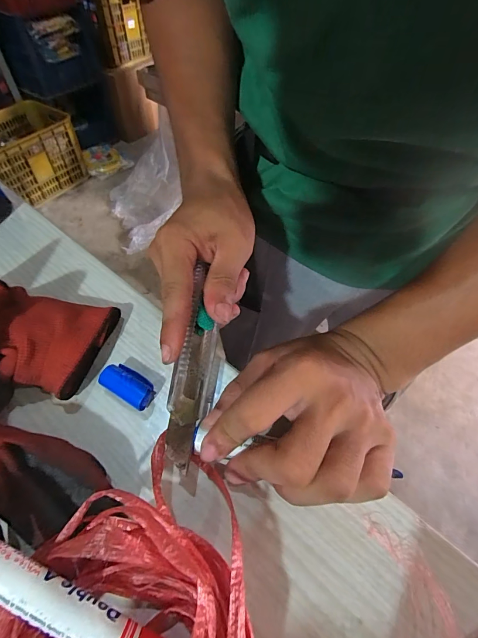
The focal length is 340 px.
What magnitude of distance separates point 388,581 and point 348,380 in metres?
0.10

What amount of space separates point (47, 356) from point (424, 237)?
1.067 ft

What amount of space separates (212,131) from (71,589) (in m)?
0.30

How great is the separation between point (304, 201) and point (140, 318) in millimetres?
195

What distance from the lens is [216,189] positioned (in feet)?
0.86

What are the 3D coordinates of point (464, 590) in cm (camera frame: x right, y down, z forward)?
(11.3, 13.7, 17.0)

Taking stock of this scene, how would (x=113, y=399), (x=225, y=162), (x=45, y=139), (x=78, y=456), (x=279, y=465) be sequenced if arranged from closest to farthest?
(x=279, y=465) < (x=78, y=456) < (x=113, y=399) < (x=225, y=162) < (x=45, y=139)

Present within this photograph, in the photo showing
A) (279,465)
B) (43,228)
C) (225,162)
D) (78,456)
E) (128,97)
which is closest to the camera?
(279,465)

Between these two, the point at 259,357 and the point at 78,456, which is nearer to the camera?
the point at 78,456

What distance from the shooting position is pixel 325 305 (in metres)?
0.41

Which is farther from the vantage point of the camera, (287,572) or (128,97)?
(128,97)

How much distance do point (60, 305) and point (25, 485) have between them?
4.59 inches

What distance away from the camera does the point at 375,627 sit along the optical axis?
0.528ft

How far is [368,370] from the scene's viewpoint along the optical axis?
0.731ft

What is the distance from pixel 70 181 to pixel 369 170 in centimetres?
210.3

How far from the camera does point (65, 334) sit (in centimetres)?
22.1

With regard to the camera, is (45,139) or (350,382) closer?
(350,382)

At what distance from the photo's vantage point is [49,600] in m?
0.14

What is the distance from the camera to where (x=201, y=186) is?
0.27 metres

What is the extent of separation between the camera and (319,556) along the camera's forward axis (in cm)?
17.7

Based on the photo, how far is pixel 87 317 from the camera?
0.780 feet

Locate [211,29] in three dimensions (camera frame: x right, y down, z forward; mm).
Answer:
(-24, -246, 286)

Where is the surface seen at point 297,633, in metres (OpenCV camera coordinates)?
(0.028, 0.148, 0.159)
